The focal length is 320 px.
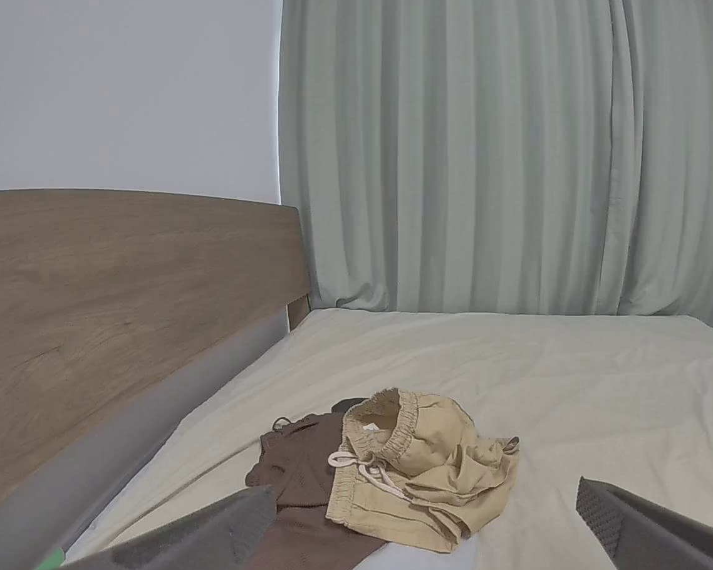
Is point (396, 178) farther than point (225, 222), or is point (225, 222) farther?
point (396, 178)

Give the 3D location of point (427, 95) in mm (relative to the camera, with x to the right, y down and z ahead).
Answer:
(279, -837, 1309)

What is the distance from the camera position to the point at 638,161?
3.554 feet

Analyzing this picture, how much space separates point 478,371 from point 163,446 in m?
0.757

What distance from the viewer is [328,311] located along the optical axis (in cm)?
146.0

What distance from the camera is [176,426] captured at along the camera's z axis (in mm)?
667

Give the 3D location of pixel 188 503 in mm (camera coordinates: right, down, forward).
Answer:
(-271, 317, 409)

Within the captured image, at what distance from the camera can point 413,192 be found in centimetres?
140.1

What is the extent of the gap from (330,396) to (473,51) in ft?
4.906

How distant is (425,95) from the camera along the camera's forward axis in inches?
51.65

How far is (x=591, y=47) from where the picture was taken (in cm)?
108.3

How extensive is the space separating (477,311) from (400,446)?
118.2 centimetres

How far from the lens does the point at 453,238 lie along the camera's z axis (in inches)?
54.44

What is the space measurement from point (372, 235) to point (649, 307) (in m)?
1.393

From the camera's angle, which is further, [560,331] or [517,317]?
[517,317]

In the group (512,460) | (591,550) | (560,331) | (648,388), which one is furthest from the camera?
(560,331)

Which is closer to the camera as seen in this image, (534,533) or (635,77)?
(534,533)

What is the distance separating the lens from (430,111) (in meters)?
1.316

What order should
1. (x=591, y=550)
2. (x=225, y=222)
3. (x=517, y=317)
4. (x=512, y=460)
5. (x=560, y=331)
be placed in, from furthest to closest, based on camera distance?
(x=517, y=317), (x=560, y=331), (x=225, y=222), (x=512, y=460), (x=591, y=550)

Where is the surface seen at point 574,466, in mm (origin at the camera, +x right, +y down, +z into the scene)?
(355, 299, 407)

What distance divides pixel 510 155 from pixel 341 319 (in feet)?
3.311

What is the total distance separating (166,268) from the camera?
0.698 metres

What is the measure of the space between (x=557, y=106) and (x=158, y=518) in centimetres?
180.8
